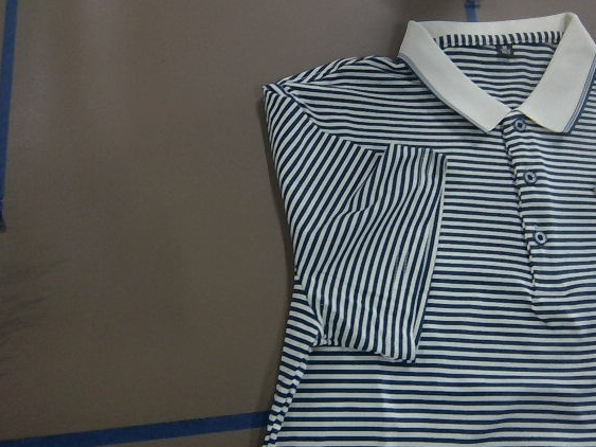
Need depth of pixel <175, 120> from the camera. Round it.
Answer: 39 centimeters
How far does pixel <446, 369> lie from the point of view of this shot? Round it.
Answer: 34 centimeters
Guess how far pixel <62, 408> is from the lens. Round it.
Answer: 32 centimeters
Please determine how far apart pixel <209, 365> and pixel <175, 120> are. Round it.
Answer: 19 centimeters
Pixel <320, 82> further away than pixel <209, 365>? Reply YES or NO.
Answer: YES
distance camera pixel <510, 214>
Round it.
Answer: 39 centimeters
Depth estimate for pixel <237, 54>, please. Round it.
Answer: 42 centimeters
